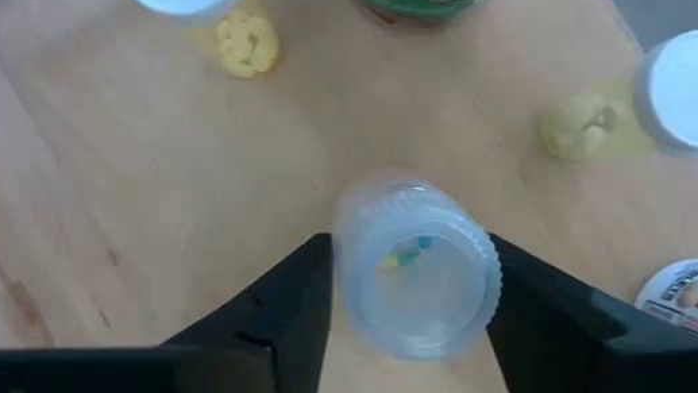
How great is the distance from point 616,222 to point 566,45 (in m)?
0.065

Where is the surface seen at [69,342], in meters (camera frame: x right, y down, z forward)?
(-0.095, 0.049, 0.155)

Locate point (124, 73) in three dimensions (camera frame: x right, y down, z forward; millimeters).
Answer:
(-76, -42, 152)

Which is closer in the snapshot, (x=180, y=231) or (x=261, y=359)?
(x=261, y=359)

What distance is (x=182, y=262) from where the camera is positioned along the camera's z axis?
0.153m

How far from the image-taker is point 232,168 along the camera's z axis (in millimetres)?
152

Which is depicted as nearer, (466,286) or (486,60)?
(466,286)

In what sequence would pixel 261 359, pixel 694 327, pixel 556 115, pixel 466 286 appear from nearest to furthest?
pixel 261 359 → pixel 466 286 → pixel 694 327 → pixel 556 115

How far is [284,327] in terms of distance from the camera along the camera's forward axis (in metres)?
0.064

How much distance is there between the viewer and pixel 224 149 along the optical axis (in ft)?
0.499

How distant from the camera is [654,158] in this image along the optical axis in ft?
0.489

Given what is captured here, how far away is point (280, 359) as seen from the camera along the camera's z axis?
0.062 metres

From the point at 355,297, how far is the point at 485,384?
9.2 centimetres

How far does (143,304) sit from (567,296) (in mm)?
135

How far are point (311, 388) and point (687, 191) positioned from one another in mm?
149

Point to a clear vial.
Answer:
[415, 266]

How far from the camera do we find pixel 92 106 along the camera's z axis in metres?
0.153

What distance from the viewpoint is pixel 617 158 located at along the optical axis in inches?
5.90
